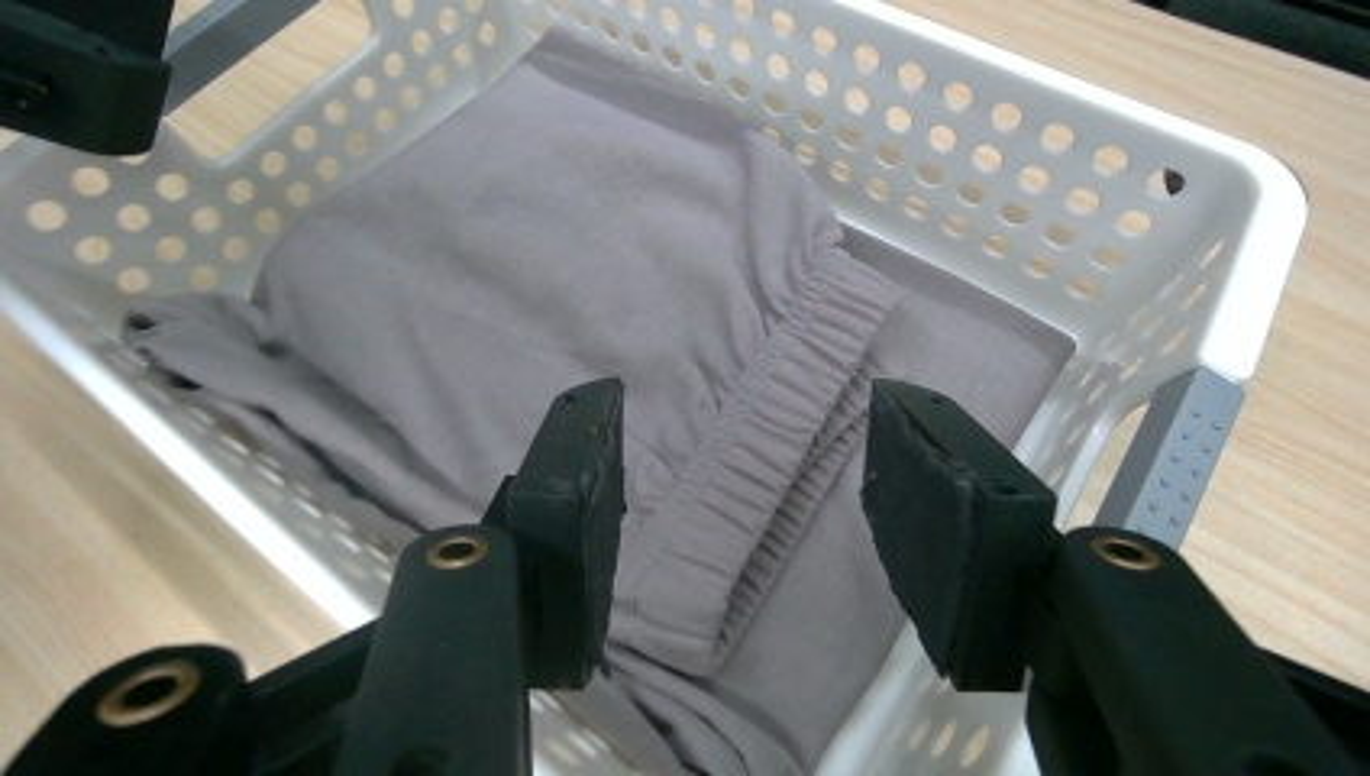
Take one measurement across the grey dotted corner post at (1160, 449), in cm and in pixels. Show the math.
Actual size ~ 1.7 cm
Opposite edges: (1134, 437), (1210, 473)
Apparent size = sqrt((1210 - 1134)**2 + (473 - 437)**2) = 84 px
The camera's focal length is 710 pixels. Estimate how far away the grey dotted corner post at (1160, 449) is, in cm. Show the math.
Distance = focal length * actual size / apparent size = 710 * 1.7 / 84 = 14.4 cm
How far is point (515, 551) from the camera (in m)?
0.068
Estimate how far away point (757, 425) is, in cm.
20.7
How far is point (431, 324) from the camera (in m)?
0.238
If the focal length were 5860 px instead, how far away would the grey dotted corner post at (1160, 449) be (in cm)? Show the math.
Distance = focal length * actual size / apparent size = 5860 * 1.7 / 84 = 118.6 cm
